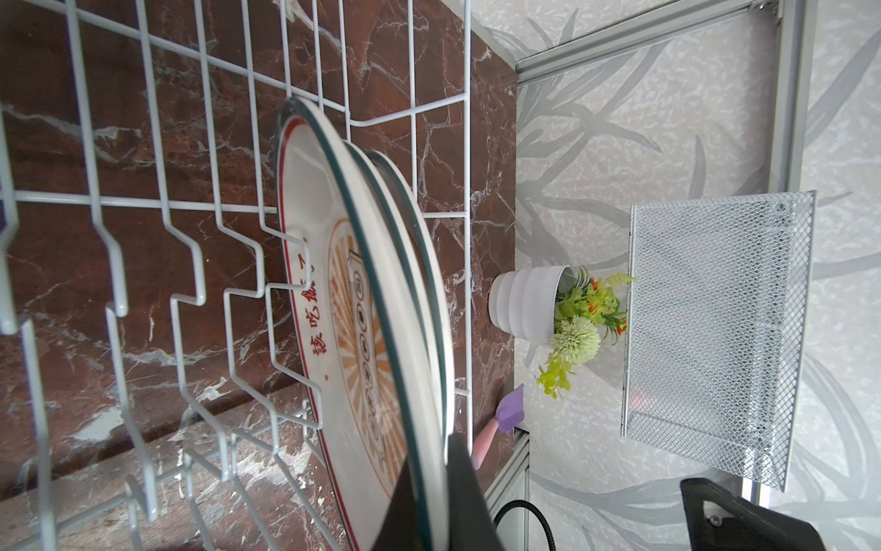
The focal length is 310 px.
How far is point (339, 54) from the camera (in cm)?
28.0
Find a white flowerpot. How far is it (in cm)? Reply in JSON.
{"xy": [524, 289], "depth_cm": 48.1}
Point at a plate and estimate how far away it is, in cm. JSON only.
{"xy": [356, 318], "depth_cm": 15.1}
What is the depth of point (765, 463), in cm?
45.1
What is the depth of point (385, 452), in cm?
14.5
